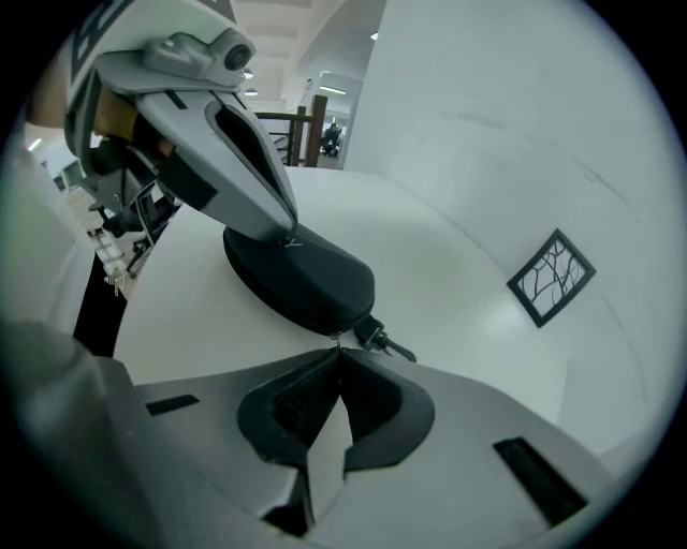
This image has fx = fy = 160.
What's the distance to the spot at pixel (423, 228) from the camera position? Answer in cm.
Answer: 31.9
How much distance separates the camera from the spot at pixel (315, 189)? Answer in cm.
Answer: 35.2
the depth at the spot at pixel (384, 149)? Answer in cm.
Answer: 56.5
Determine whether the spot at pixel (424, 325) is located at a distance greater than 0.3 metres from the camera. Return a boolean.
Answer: false
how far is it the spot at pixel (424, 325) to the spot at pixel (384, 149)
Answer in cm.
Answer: 69.3
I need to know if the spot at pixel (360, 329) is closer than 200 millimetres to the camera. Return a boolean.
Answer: true
